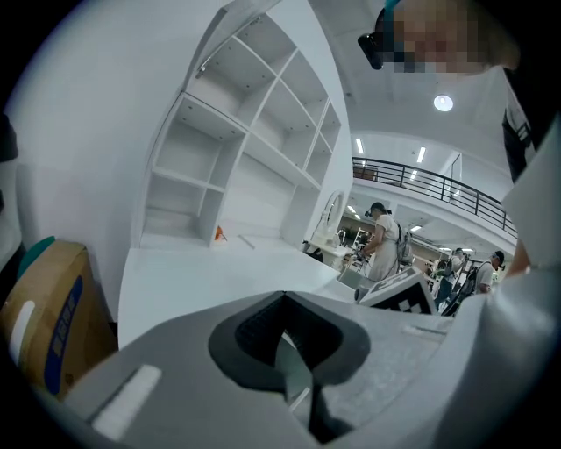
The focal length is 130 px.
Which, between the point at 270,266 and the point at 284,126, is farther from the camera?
the point at 284,126

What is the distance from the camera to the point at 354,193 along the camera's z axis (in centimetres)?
351.0

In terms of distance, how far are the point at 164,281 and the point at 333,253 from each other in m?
1.38

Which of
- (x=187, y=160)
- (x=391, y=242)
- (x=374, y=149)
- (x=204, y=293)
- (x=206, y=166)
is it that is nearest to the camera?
(x=204, y=293)

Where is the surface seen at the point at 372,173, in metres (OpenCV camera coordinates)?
(2.716, -1.555, 3.354)

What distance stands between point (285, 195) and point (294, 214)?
16.7 centimetres

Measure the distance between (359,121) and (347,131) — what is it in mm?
3226

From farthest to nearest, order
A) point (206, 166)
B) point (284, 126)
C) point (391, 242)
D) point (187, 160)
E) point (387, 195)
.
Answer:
point (387, 195) → point (391, 242) → point (284, 126) → point (206, 166) → point (187, 160)

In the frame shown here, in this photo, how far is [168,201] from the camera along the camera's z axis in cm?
48.1

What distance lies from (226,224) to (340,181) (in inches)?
65.39

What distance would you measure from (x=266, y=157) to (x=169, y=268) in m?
0.64

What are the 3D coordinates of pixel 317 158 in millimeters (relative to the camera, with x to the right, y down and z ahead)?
(287, -523, 950)

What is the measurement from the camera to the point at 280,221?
1.08m

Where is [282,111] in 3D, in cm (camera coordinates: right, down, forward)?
(1.0, -65.2, 62.4)

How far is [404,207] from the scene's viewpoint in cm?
276.5

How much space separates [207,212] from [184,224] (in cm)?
15.6

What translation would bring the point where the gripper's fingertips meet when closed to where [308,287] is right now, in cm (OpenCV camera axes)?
(10.2, 19.1, 37.8)

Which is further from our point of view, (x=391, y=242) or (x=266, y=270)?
(x=391, y=242)

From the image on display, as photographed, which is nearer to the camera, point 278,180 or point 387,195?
point 278,180

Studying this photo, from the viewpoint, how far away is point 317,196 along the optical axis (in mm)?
943

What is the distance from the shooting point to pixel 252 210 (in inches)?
33.41

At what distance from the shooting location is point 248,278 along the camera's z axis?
1.344 ft

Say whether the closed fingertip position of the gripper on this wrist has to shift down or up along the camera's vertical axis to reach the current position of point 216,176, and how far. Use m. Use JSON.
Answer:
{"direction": "up", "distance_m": 0.266}

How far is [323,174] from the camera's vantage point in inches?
36.32

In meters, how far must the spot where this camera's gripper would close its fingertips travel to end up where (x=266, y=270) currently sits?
0.42

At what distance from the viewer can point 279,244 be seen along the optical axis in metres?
0.94

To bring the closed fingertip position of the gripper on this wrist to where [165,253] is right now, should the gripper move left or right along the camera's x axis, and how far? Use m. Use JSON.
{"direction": "left", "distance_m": 0.365}
